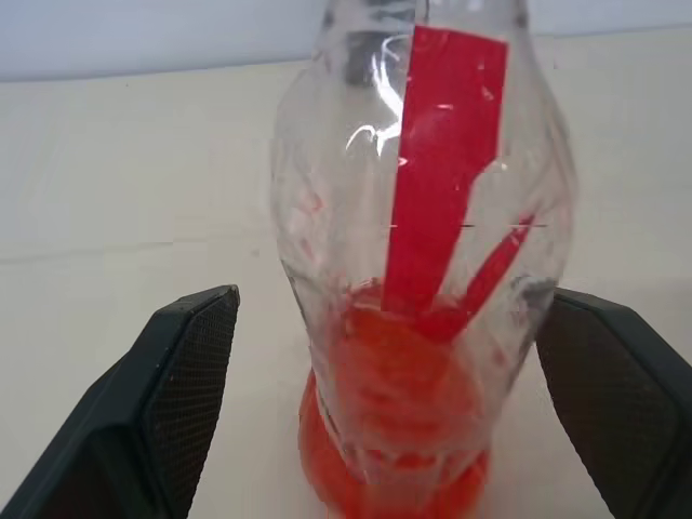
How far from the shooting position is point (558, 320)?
86 mm

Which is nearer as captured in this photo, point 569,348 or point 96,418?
point 96,418

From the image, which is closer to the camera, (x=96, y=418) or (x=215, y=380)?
(x=96, y=418)

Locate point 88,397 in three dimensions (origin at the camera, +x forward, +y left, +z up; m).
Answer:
(0.060, 0.037, -0.020)

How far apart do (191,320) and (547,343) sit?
7.2 centimetres

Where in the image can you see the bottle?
(421, 270)

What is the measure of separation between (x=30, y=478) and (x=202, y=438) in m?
0.027

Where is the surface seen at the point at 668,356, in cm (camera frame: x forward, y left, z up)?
(6.5, -5.0, -1.5)

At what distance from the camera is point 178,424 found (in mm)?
67

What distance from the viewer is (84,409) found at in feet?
0.193

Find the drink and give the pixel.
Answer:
(395, 443)

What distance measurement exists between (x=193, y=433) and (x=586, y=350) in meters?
0.071

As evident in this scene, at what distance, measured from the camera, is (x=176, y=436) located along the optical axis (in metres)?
0.066

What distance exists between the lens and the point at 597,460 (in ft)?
0.237

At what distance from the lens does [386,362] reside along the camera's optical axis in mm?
86

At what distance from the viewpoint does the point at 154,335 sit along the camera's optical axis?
7.1 centimetres

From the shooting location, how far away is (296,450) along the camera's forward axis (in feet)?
0.300
